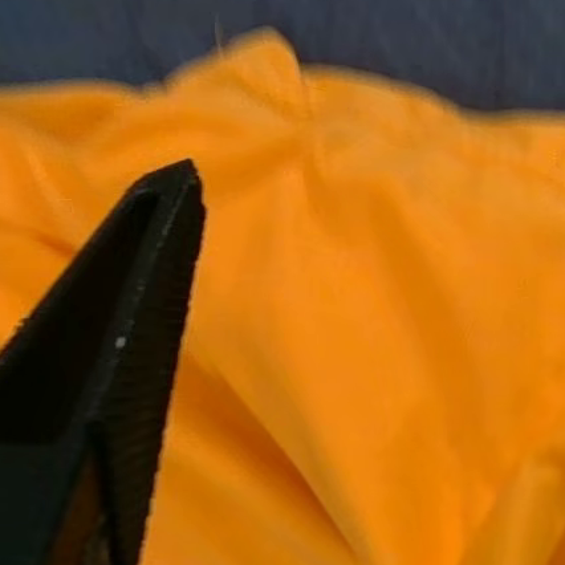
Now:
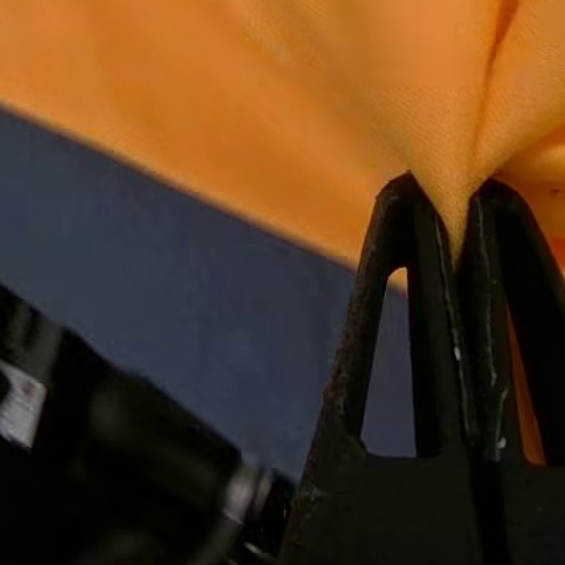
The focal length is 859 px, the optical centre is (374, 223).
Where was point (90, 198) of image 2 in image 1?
out of view
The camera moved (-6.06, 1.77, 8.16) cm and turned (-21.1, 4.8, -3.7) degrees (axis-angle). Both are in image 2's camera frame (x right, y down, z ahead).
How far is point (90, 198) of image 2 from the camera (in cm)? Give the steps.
Match in image 1: out of view, so can't triangulate
Estimated depth ≈ 22.9 cm
